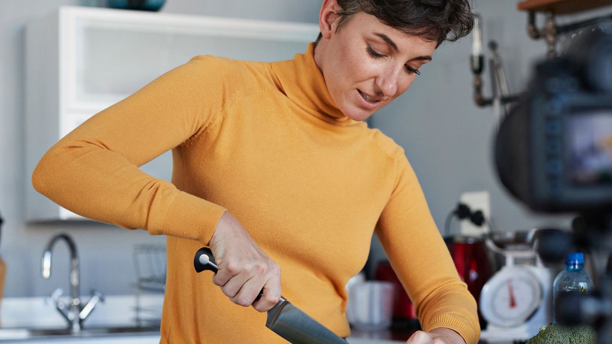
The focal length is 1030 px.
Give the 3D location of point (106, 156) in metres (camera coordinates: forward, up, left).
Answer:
(1.33, 0.02, 0.26)

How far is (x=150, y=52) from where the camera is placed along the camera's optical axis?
3476 mm

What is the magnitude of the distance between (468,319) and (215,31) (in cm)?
224

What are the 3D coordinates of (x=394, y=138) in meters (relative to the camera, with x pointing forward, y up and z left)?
(3.70, 0.12, -0.32)

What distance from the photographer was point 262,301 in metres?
1.27

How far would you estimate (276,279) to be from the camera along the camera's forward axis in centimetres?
125

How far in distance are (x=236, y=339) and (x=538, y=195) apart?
991 mm

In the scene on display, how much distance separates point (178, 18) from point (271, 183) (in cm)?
209

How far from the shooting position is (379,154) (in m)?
1.64

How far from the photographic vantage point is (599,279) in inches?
23.3

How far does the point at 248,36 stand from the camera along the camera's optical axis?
3.60 m

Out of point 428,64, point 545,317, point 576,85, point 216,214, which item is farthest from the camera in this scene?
point 428,64

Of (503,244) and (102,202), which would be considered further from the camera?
(503,244)

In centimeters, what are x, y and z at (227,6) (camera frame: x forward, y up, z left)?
(395, 64, 30)

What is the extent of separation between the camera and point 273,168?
1.51 metres

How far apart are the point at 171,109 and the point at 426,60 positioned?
0.38 metres

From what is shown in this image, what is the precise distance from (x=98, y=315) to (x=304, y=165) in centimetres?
229

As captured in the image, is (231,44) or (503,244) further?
(231,44)

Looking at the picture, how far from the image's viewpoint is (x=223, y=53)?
11.8 ft

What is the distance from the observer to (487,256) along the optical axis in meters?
2.85

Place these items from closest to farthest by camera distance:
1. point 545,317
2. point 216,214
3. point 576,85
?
1. point 576,85
2. point 216,214
3. point 545,317

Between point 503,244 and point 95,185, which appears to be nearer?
point 95,185

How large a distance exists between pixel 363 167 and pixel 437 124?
186 centimetres
